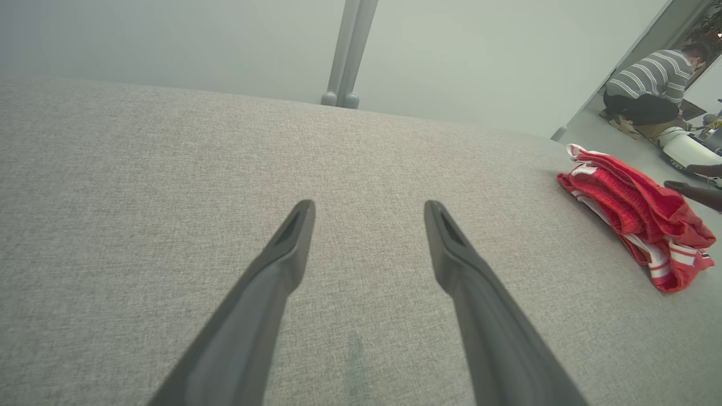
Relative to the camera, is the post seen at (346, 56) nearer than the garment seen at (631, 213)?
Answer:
No
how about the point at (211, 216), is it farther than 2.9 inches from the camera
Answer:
Yes
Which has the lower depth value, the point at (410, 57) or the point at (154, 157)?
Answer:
The point at (154, 157)
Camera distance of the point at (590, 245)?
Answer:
About 12.1 inches
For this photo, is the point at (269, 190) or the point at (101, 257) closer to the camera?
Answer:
The point at (101, 257)
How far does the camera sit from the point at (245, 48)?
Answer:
About 21.3 inches
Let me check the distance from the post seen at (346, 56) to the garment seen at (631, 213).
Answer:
About 22.8 inches
